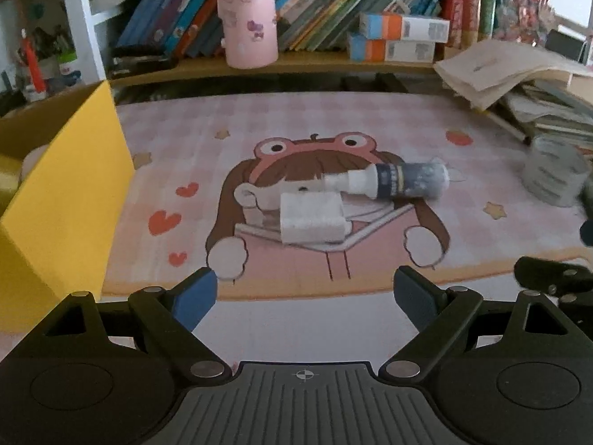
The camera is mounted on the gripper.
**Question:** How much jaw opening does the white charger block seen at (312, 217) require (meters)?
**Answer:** approximately 0.05 meters

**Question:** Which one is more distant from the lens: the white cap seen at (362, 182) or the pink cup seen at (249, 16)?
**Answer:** the pink cup

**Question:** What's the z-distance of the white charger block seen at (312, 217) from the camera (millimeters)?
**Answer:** approximately 255 millimeters

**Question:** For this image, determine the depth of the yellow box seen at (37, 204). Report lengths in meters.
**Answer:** approximately 0.16 meters

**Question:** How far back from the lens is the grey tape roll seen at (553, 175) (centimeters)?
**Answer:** approximately 28 centimeters

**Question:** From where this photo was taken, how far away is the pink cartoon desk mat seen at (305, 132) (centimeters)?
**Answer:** approximately 41 centimeters

